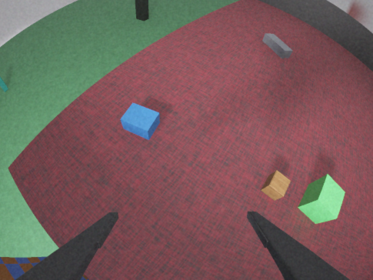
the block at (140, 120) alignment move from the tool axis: 54 millimeters to the left / 56 millimeters up
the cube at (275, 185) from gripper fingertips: 144 millimeters
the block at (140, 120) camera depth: 235 millimeters
